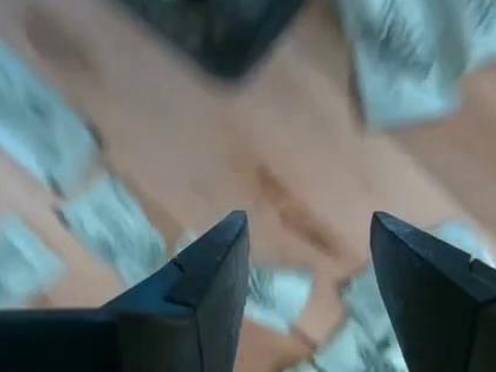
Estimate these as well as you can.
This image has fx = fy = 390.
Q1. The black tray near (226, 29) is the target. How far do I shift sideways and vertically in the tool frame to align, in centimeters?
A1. 3.1 cm to the left, then 5.1 cm up

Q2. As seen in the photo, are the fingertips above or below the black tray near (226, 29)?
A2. below

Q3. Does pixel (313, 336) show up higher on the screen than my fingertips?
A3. no

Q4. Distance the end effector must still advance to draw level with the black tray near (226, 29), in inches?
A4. 2.4 in

